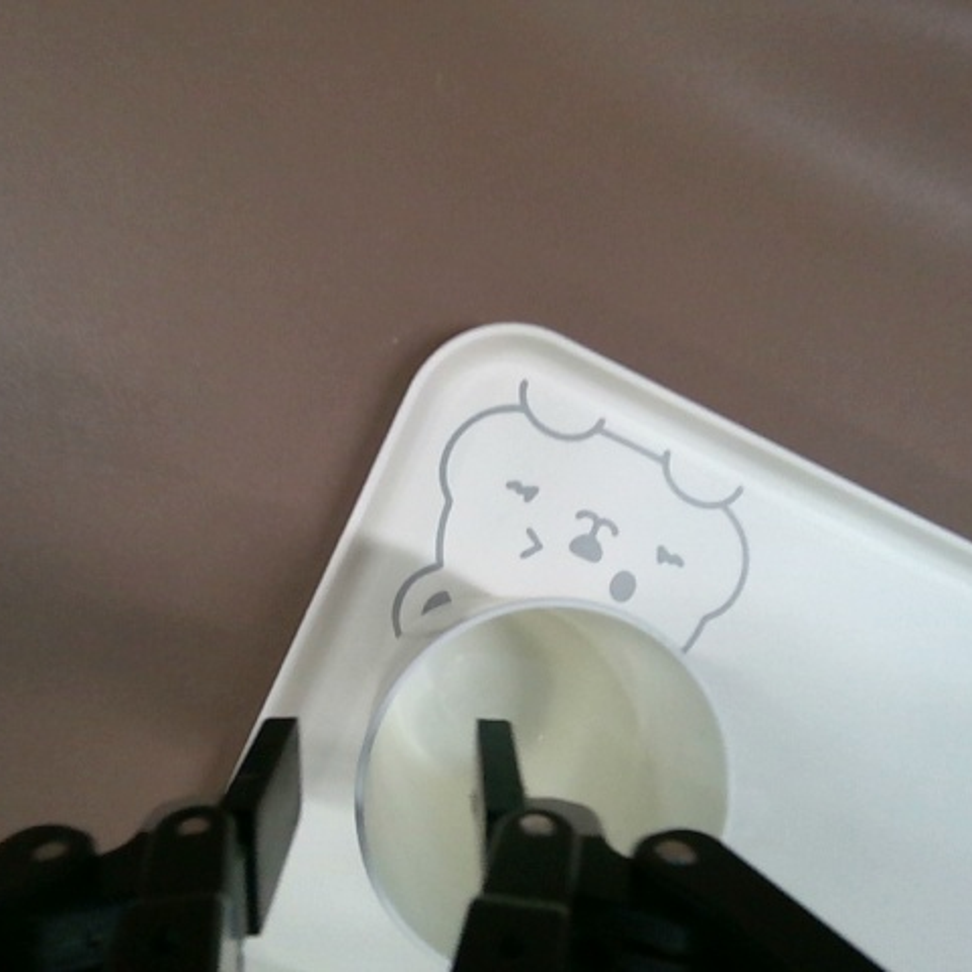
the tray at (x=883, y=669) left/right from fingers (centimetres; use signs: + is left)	-15.4
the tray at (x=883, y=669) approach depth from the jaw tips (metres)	0.086
